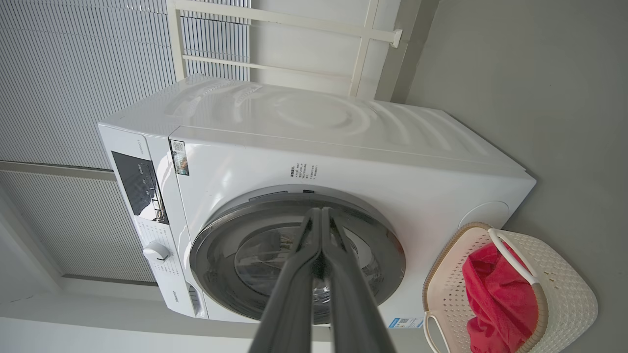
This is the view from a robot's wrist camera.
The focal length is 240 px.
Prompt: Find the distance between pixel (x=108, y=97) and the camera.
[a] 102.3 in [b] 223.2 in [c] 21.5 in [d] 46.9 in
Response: d

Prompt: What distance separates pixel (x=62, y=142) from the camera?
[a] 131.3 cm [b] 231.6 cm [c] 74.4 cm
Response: a

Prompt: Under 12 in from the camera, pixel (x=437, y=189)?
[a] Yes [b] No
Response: b

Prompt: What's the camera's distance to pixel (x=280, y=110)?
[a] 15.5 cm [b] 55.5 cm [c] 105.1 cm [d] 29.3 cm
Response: b

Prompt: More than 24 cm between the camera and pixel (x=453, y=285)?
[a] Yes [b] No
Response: a

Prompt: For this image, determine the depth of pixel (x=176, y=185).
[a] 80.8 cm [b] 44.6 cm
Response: b

